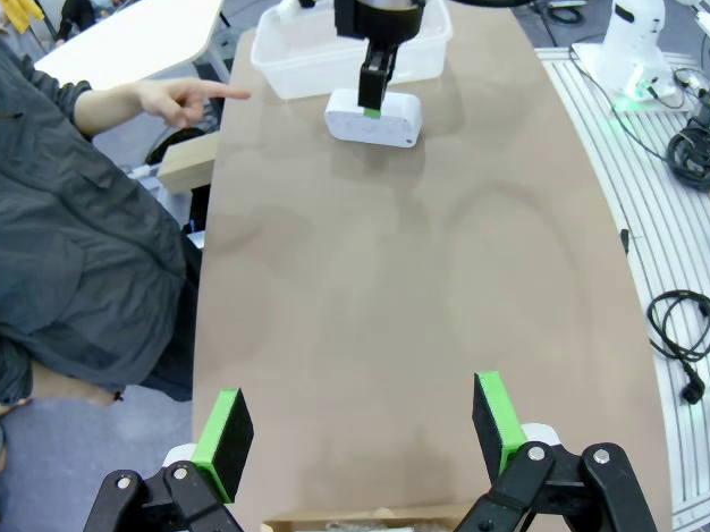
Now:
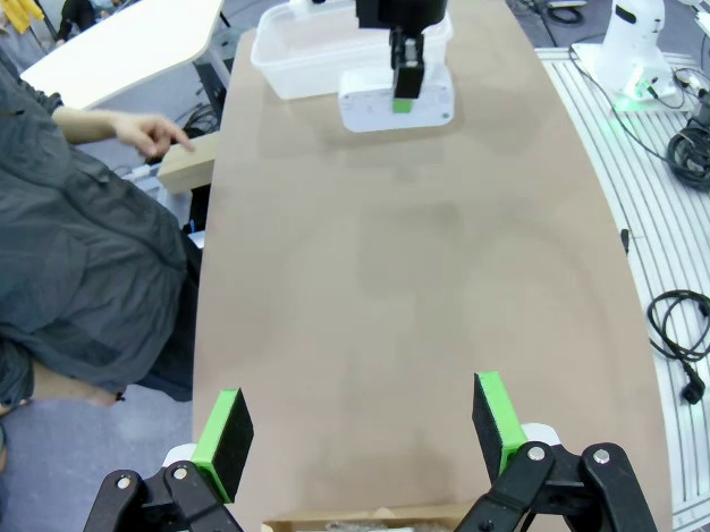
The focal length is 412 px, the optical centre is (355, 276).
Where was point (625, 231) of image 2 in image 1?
[625, 232]
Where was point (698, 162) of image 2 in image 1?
[697, 162]
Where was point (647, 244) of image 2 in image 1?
[646, 244]
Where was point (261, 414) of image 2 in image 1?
[261, 415]
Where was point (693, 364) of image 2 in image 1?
[693, 364]
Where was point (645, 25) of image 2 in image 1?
[644, 25]
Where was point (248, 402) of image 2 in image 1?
[248, 402]
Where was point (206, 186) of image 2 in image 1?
[206, 186]
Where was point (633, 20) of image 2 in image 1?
[632, 20]
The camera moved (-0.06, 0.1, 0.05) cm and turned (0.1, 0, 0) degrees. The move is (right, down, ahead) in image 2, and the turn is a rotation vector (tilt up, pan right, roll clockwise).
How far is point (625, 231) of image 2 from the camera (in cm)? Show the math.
In image 1: (625, 232)
Lens distortion: too large to triangulate
Estimated depth ≈ 60.0 cm
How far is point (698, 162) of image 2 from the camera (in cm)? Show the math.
In image 1: (697, 162)
Lens distortion: too large to triangulate
Estimated depth ≈ 61.5 cm
